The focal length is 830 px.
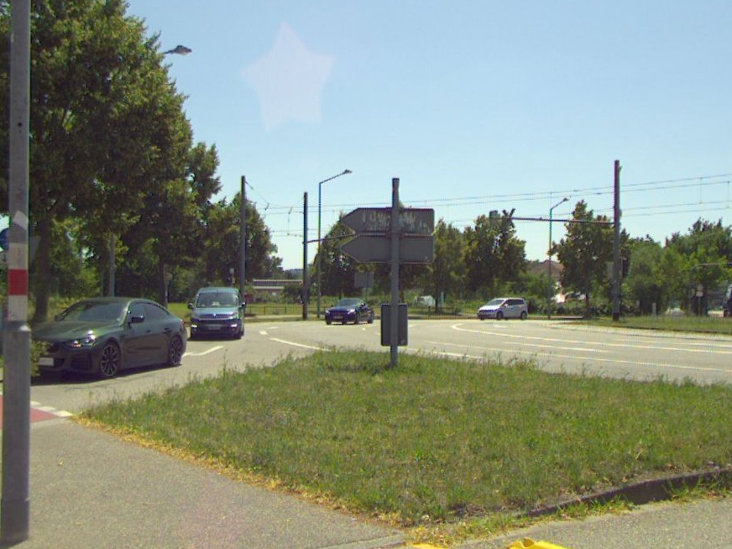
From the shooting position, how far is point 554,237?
3143 inches

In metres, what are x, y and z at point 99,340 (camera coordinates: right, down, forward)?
(-4.91, 1.16, 14.79)

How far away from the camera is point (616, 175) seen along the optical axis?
48172mm

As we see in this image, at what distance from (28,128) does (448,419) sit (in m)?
18.3

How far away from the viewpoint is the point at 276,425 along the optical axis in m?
7.89

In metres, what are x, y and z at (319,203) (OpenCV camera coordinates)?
(-3.53, -4.95, 60.52)

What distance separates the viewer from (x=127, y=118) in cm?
2206

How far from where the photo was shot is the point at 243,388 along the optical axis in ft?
34.4

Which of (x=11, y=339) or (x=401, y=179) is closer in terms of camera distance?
(x=401, y=179)

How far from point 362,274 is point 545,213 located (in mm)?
18737

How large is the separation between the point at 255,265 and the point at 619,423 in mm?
60733

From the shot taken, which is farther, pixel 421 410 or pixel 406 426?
pixel 421 410

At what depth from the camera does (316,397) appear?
982cm

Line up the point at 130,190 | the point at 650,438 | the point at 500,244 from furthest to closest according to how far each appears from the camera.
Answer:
the point at 500,244
the point at 130,190
the point at 650,438

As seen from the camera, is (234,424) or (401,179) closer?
(234,424)

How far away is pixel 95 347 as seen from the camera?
48.8ft

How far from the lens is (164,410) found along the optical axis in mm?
9015

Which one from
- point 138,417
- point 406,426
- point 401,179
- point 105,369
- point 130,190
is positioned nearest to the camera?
point 406,426

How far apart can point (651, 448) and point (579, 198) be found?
75.0 meters

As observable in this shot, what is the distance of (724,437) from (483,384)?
4.37m

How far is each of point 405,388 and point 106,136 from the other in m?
15.0

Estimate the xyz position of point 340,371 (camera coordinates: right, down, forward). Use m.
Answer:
(-0.41, 1.43, 12.70)

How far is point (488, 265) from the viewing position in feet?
245
